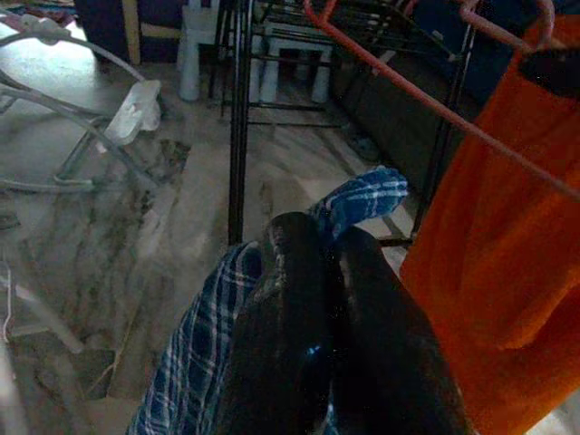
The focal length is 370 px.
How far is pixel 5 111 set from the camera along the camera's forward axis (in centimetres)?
108.0

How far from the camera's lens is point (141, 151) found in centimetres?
113.5

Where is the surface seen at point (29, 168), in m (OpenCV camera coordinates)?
(-0.715, -0.132, 0.981)

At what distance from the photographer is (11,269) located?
401 millimetres

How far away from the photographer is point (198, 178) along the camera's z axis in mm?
1118

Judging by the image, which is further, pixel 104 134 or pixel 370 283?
pixel 104 134

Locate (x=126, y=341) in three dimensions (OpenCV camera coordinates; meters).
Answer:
(-0.340, 0.250, 0.737)

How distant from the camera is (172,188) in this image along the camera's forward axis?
106.0cm

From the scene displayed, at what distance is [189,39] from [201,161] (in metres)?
0.460

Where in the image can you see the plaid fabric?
(195, 362)

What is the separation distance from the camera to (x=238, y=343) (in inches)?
2.43

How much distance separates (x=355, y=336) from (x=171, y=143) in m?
1.239

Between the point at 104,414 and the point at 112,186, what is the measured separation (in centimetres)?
59.1

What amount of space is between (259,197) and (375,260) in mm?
1064

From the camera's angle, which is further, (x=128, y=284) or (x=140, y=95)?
(x=140, y=95)

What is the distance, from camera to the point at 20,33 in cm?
100.6

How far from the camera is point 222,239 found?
3.196ft

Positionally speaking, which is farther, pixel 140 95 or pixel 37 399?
pixel 140 95
